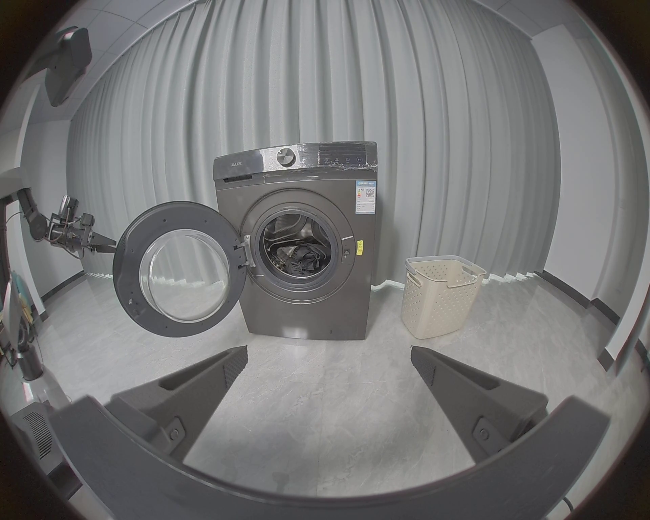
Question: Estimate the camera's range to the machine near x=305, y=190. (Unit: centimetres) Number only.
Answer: 55.8

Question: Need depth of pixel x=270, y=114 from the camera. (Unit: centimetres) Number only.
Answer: 87.2

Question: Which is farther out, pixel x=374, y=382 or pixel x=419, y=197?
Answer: pixel x=419, y=197

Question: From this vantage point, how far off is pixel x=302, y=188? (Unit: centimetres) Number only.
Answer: 55.6

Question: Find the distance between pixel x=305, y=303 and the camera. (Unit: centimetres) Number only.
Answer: 72.6

